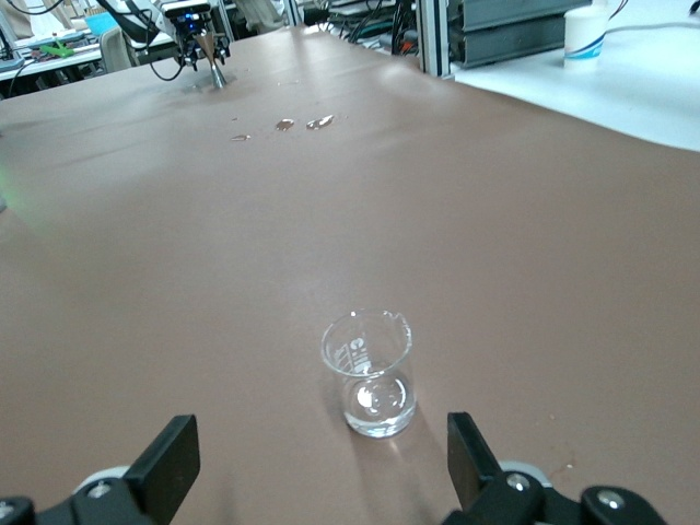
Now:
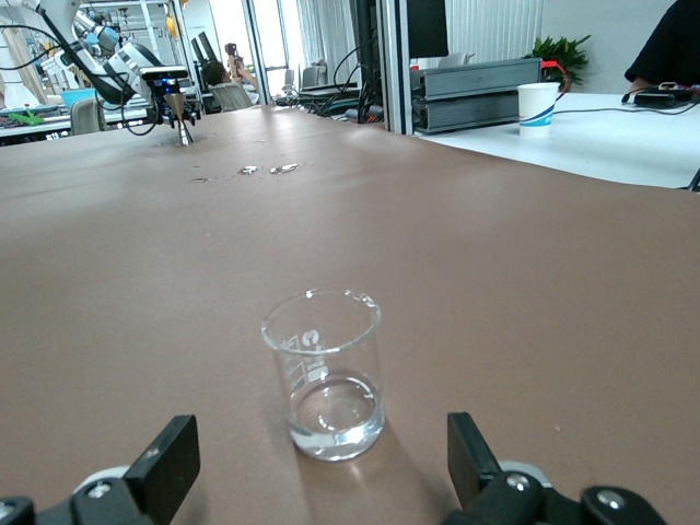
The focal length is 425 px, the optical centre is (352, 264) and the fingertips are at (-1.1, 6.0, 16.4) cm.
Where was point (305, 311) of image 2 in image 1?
[352, 325]
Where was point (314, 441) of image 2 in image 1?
[362, 423]
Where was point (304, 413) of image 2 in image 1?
[353, 400]
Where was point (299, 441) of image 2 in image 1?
[350, 420]
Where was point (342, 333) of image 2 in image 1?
[382, 342]
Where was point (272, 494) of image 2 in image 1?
[333, 462]
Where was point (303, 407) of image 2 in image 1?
[352, 394]
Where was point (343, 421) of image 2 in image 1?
[384, 410]
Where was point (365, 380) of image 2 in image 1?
[400, 374]
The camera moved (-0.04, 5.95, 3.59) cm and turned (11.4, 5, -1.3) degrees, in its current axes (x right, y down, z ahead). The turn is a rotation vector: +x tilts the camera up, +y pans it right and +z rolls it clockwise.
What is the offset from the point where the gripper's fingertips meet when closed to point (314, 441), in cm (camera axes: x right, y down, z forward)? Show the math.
In image 1: (362, 423)
Lens distortion: small
Corrected for the turn = (362, 423) rotated by (-11.4, -5, 1.3) degrees = (319, 529)
Disparity in y = 529 - 441 = 88 px
Pixels from centre = 529 - 264 = 265 px
Depth = (focal length · move down - pixels from centre · move ahead) / disparity = (425 · 5.95 - 265 · 3.59) / 88 = (2528.75 - 951.35) / 88 = 1577.4 / 88 = 17.9 cm
Right of the camera = (x - centre x) · depth / focal length = (314 - 352) · 17.9 / 425 = -1.6 cm
Down from the camera = (y - centre y) · depth / focal length = (441 - 264) · 17.9 / 425 = 7.5 cm
Offset = (right, down, depth) - fingertips = (-1.6, 7.5, 17.9) - (-1.1, 6.0, 16.4) = (-0.5, 1.5, 1.5) cm
If I closed now, would that point be between the fingertips? maybe
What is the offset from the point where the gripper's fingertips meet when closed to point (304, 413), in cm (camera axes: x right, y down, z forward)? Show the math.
In image 1: (353, 400)
Lens distortion: small
Corrected for the turn = (353, 400) rotated by (-11.4, -5, 1.3) degrees = (310, 501)
Disparity in y = 501 - 413 = 88 px
Pixels from centre = 501 - 264 = 237 px
Depth = (focal length · move down - pixels from centre · move ahead) / disparity = (425 · 5.95 - 237 · 3.59) / 88 = (2528.75 - 850.83) / 88 = 1677.92 / 88 = 19.1 cm
Right of the camera = (x - centre x) · depth / focal length = (304 - 352) · 19.1 / 425 = -2.2 cm
Down from the camera = (y - centre y) · depth / focal length = (413 - 264) · 19.1 / 425 = 6.7 cm
Offset = (right, down, depth) - fingertips = (-2.2, 6.7, 19.1) - (-1.1, 6.0, 16.4) = (-1.1, 0.7, 2.7) cm
If I closed now, would that point be between the fingertips? no
